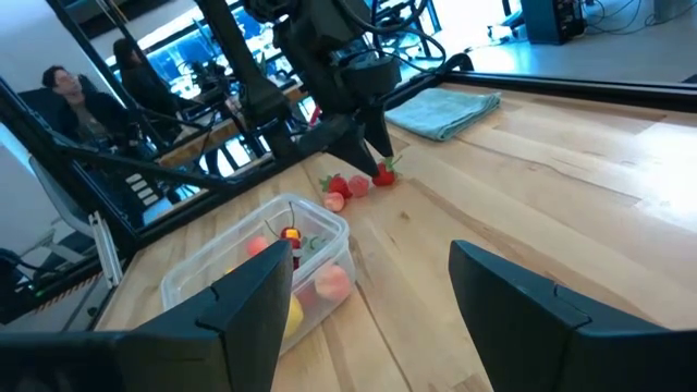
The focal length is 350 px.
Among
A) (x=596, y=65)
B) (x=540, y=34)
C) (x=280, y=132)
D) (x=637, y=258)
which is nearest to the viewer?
(x=637, y=258)

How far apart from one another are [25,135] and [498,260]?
0.790 metres

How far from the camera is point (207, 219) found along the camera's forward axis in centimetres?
68.6

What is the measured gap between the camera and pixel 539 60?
2.954m

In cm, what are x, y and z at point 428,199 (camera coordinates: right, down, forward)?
(9.5, 0.4, 41.2)

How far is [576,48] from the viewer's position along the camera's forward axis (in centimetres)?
282.8

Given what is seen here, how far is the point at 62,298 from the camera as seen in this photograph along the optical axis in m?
0.673

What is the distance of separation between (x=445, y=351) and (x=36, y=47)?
451.0cm

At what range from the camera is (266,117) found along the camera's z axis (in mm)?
676

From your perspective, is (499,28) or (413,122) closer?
(413,122)

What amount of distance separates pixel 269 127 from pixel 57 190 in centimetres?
42.0

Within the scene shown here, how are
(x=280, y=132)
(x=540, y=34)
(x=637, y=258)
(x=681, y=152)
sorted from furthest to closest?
(x=540, y=34) → (x=280, y=132) → (x=681, y=152) → (x=637, y=258)

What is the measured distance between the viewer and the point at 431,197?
41.3 cm

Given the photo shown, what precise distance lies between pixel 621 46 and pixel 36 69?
16.318 feet

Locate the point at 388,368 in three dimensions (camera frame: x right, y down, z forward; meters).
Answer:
(0.030, 0.124, 0.254)

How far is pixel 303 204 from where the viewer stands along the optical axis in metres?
0.378

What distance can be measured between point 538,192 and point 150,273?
1.919ft

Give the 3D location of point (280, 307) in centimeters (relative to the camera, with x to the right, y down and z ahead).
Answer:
(-1.7, 2.8, 8.9)

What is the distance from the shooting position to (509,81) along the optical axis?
0.571 meters

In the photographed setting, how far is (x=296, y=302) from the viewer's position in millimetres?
295

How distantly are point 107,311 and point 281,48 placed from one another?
47.1cm

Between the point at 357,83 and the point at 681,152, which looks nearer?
the point at 681,152
